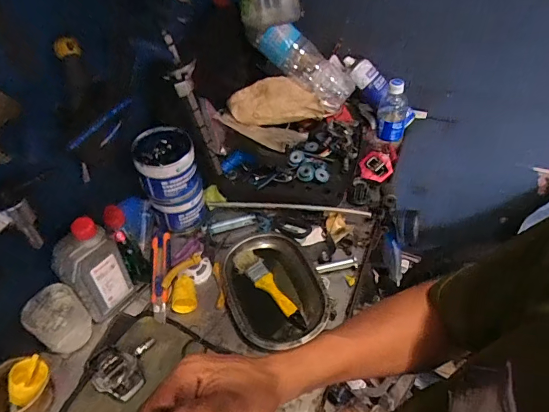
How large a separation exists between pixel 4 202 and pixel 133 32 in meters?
0.287

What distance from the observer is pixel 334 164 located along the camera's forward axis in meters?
0.796

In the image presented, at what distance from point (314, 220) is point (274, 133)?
21.4cm

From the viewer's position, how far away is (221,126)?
79.3 centimetres

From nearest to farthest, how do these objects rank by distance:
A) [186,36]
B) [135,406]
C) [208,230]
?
[135,406]
[208,230]
[186,36]

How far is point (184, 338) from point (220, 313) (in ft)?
0.233

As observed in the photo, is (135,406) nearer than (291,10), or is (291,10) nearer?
(291,10)

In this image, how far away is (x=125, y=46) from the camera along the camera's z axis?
57.3 centimetres

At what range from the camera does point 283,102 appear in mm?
874

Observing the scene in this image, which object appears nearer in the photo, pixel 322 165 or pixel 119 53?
pixel 119 53

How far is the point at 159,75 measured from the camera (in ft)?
2.028

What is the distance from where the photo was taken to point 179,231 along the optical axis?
750 mm

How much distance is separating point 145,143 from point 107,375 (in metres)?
0.373

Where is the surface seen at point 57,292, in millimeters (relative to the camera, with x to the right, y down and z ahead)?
(-319, 127, 584)

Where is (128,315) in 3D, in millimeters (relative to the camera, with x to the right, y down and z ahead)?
(-237, 177, 643)

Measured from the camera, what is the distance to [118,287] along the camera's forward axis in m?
0.649

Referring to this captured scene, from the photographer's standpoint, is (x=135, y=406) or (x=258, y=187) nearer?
(x=135, y=406)

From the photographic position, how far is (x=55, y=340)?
601 mm

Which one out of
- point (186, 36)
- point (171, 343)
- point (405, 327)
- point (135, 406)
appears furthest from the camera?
point (186, 36)

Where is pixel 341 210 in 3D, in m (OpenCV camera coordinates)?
(0.127, 0.009, 0.756)

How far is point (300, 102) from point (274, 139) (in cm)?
11.5

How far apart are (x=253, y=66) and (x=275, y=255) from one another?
1.472ft

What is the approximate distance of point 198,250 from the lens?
0.753m
